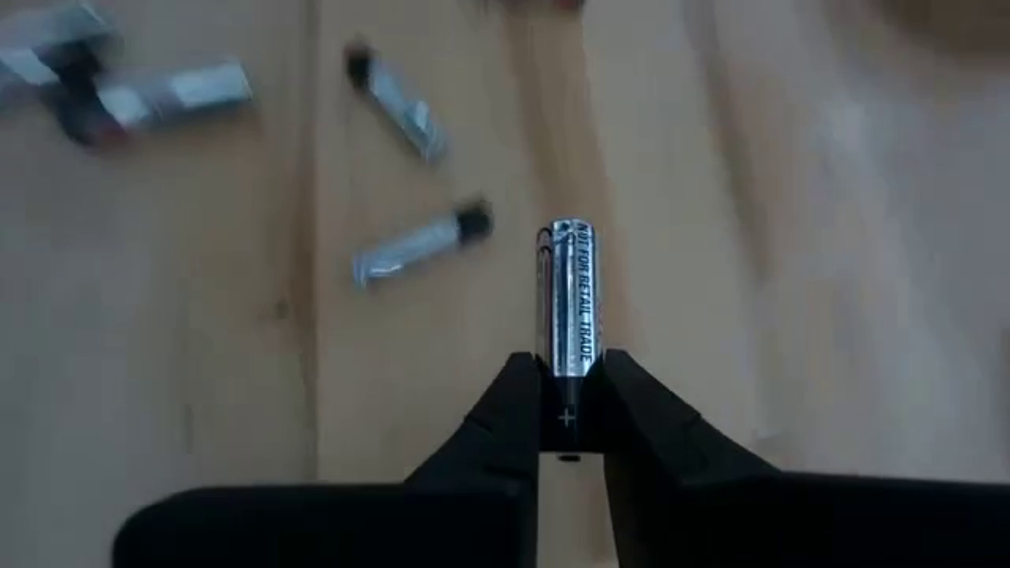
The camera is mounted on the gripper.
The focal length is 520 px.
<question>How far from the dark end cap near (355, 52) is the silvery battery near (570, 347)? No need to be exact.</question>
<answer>From the silvery battery near (570, 347) to the dark end cap near (355, 52) it is 12 cm.</answer>
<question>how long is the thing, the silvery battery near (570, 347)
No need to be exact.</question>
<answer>At full length, the silvery battery near (570, 347) measures close to 3 cm.</answer>
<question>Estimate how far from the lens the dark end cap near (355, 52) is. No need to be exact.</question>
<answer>The range from the camera to the dark end cap near (355, 52) is 17 cm.</answer>
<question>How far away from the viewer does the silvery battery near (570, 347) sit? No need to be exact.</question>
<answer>Along the camera's viewing axis, the silvery battery near (570, 347) is 10 cm out.</answer>
